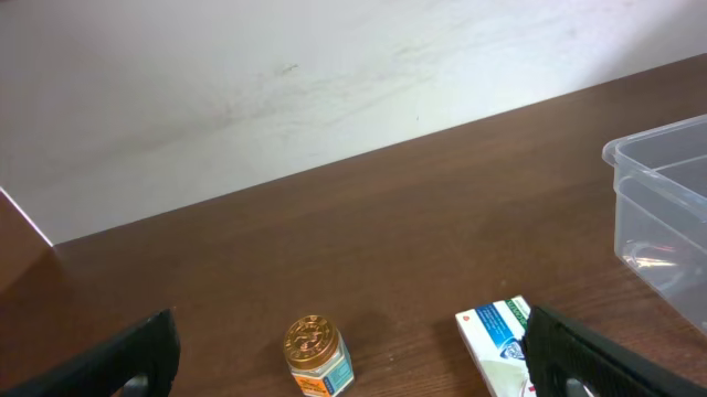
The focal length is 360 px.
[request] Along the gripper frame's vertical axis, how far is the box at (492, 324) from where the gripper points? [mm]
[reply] You'd move 113mm down.
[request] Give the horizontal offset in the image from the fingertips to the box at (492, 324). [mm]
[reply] Maybe 95mm right.
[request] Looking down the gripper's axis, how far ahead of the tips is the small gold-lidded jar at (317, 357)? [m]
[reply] 0.094m ahead.
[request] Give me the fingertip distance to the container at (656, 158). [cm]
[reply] Roughly 29.3cm.
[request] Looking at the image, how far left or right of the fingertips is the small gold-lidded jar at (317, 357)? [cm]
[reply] Estimate: 2.4cm left.
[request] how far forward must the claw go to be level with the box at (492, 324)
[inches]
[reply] About 4.4in, forward only.
